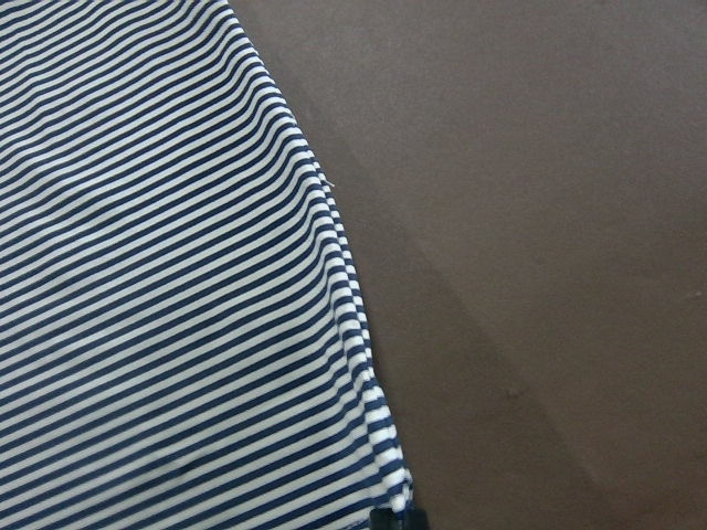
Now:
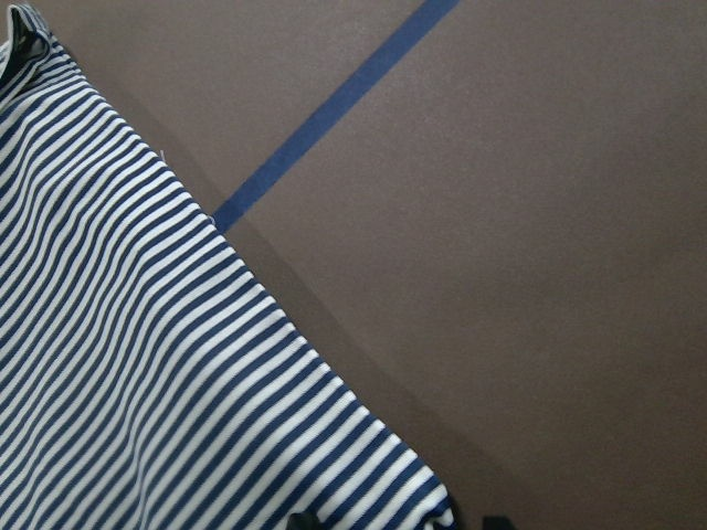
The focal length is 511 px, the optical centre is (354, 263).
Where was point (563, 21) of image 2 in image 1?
out of view
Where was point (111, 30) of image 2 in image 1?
out of view
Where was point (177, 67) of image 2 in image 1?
out of view
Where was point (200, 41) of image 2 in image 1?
out of view
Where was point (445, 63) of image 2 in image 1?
out of view
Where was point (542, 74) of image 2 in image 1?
out of view
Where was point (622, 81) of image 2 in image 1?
out of view
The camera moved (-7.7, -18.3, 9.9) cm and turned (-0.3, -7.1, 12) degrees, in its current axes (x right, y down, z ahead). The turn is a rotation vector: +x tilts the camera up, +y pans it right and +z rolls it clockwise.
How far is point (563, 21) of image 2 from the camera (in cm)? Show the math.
Same point in image 1: out of view, so can't triangulate
Depth ≈ 17.0 cm
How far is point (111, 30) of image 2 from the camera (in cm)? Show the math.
Same point in image 1: out of view, so can't triangulate
Depth ≈ 23.9 cm
